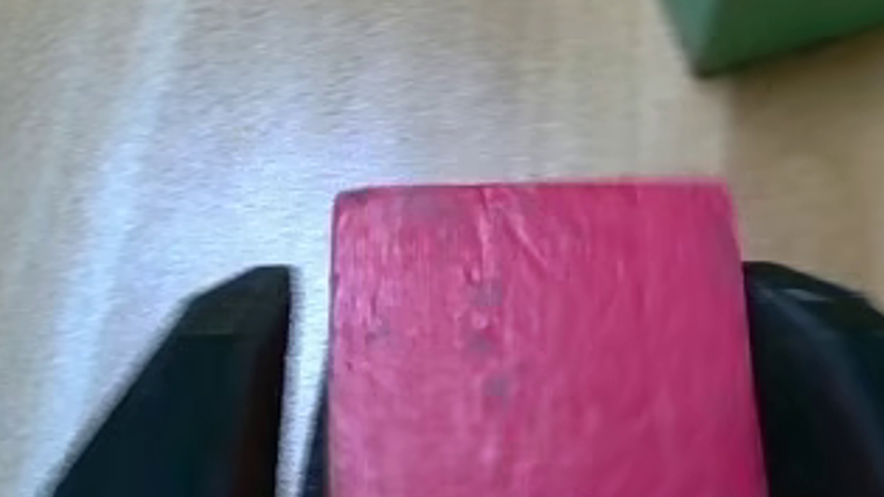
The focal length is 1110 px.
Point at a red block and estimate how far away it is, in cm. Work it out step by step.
Position in the image: (545, 442)
Endpoints: (329, 393), (753, 393)
Size in pixels = 753 - 329 = 424 px
True size ≈ 4.1 cm
Depth = focal length * true size / size in pixels = 1110 * 4.1 / 424 = 10.7 cm
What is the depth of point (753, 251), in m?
0.143
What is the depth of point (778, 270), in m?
0.119
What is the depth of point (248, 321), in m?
0.103
